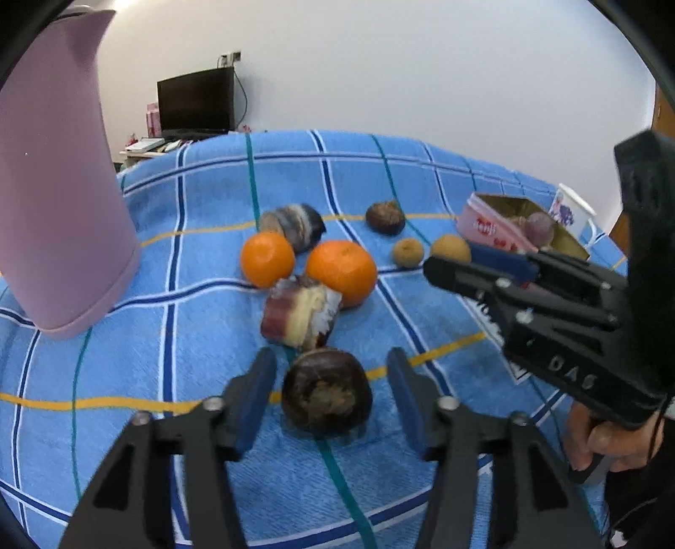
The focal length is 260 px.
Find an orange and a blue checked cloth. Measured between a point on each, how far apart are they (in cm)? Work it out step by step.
Orange: pixel (338, 264), depth ≈ 15.5 cm
Blue checked cloth: pixel (184, 330), depth ≈ 14.2 cm
Offset across the image ≈ 10.5 cm
Depth offset = 15.5 − 14.2 = 1.3 cm
Straight-line distance = √(offset across the image² + depth offset²) = √(10.5² + 1.3²) = 10.6 cm
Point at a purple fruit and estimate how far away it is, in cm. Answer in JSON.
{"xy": [540, 225], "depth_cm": 26.5}
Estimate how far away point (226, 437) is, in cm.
6.3
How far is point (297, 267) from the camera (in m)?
0.194
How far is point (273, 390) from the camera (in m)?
0.128
